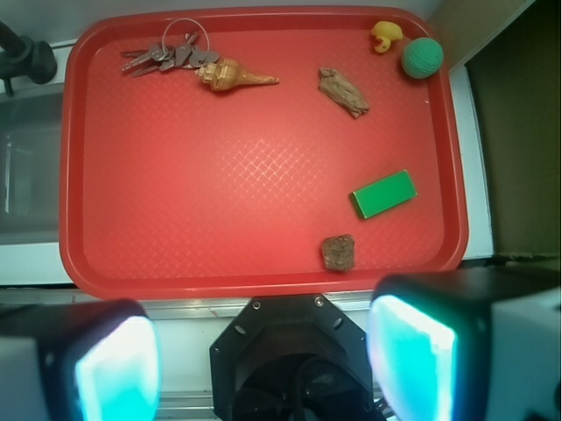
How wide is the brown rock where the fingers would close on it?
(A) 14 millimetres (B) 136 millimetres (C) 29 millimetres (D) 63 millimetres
C
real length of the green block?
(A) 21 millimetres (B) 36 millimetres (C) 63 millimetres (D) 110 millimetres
C
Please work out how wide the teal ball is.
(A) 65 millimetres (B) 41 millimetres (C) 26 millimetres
B
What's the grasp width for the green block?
29 millimetres
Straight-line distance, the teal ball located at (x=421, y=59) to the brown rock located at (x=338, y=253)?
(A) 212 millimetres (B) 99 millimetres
A
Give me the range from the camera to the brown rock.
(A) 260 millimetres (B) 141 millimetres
A
